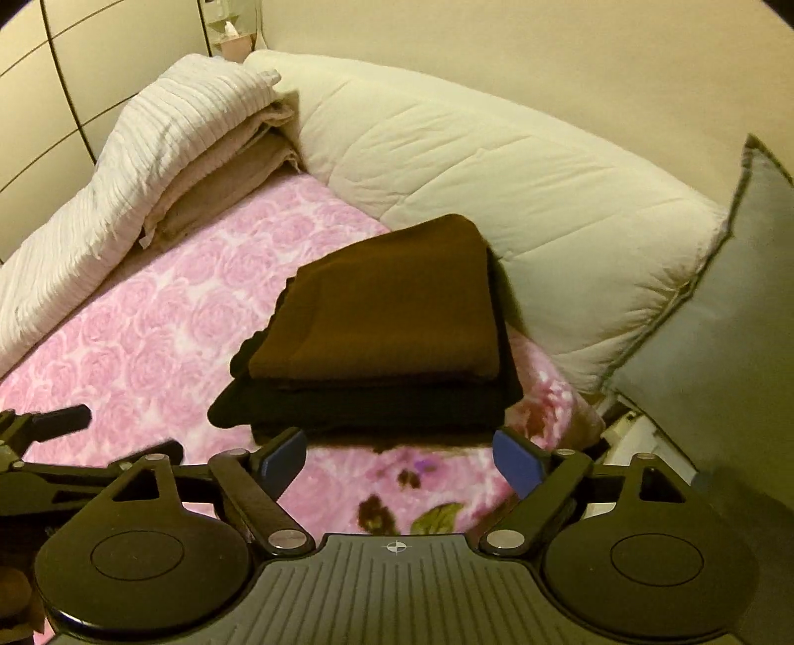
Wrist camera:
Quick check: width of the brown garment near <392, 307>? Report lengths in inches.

around 8.9 in

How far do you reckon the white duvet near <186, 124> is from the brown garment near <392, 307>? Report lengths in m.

around 0.585 m

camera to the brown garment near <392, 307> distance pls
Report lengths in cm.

around 36.7 cm

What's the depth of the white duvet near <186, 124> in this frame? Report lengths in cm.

around 52.7 cm

